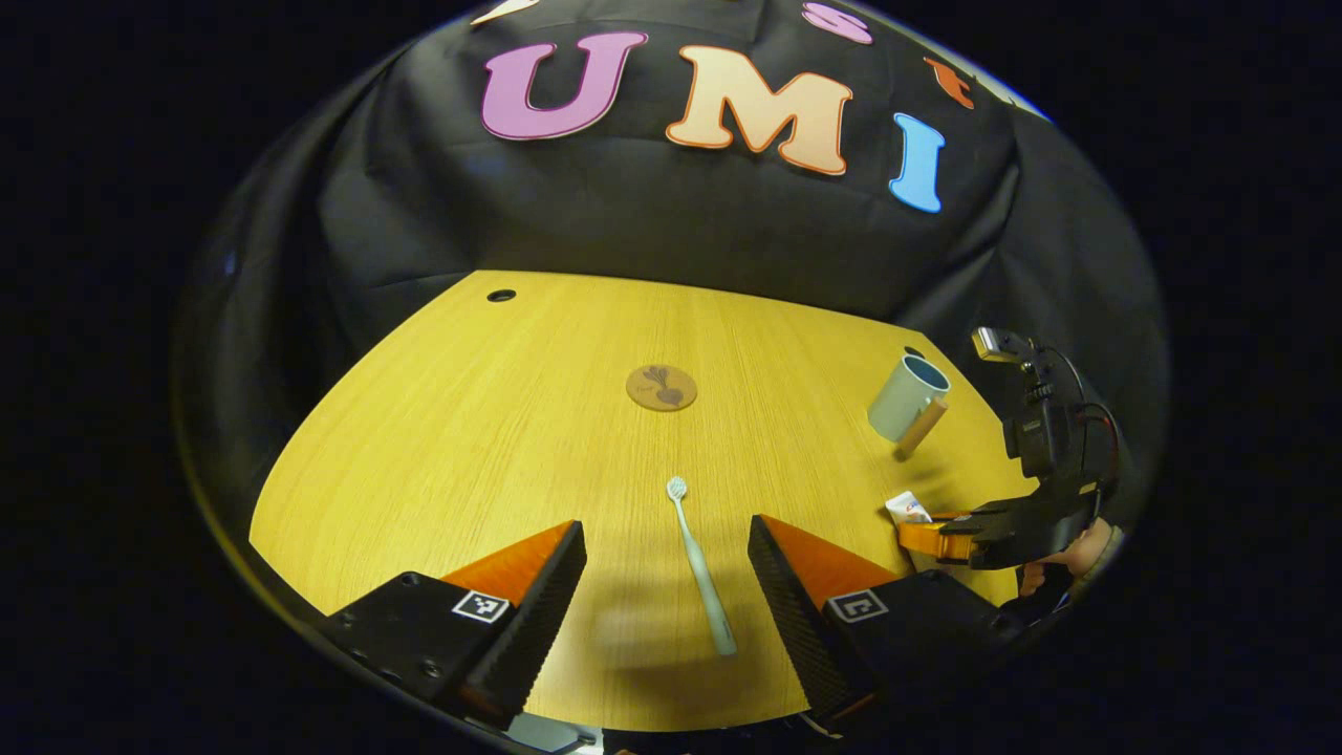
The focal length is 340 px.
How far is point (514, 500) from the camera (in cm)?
24.9
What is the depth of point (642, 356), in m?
0.45
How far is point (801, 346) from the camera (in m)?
0.53
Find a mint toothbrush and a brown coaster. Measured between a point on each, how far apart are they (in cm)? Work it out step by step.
Mint toothbrush: at (697, 561), depth: about 22.4 cm
Brown coaster: at (662, 386), depth: about 39.8 cm
Difference across the image: about 15.5 cm
Depth difference = 39.8 - 22.4 = 17.4 cm
Total distance = sqrt(difference across the image^2 + depth difference^2) = sqrt(15.5^2 + 17.4^2) = 23.3 cm
